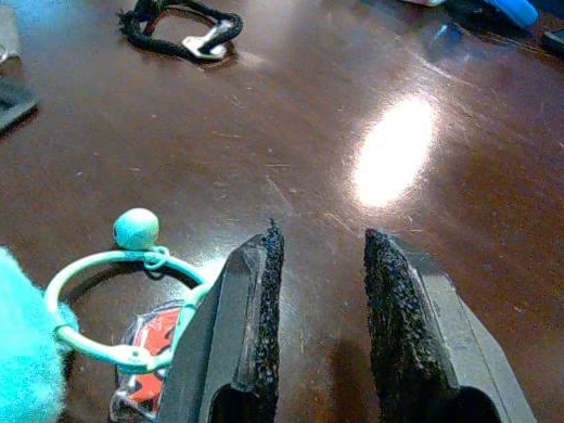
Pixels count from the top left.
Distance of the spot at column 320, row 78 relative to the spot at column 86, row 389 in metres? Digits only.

0.195

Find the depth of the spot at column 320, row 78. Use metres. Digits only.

0.245

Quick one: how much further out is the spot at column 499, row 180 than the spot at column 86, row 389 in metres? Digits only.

0.108

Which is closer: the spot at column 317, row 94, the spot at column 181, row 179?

spot at column 181, row 179

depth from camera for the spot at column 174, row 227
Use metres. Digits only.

0.147

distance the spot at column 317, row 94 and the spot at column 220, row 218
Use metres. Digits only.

0.108

